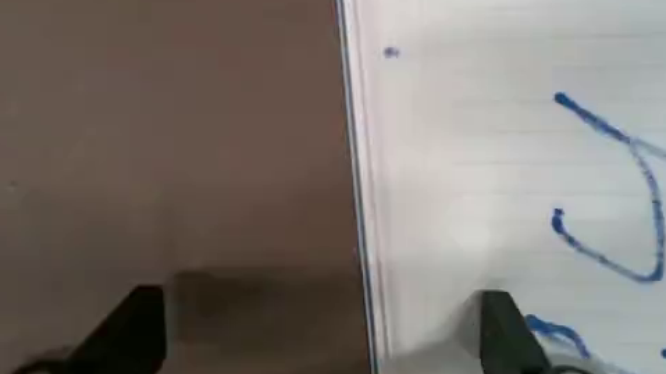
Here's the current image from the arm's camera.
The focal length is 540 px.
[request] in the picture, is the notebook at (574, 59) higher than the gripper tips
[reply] Yes
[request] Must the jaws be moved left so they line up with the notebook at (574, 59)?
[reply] No
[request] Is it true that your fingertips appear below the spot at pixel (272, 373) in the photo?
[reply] No
